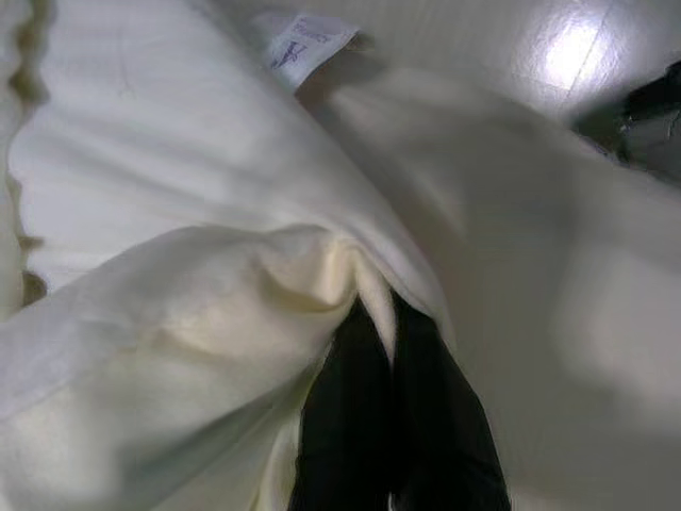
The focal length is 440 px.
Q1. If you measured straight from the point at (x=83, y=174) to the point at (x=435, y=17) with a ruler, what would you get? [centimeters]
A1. 56.2

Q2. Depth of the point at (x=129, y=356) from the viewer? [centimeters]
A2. 7.0

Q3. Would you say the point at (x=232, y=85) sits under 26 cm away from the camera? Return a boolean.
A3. true

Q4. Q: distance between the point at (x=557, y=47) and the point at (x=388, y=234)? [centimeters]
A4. 57.9

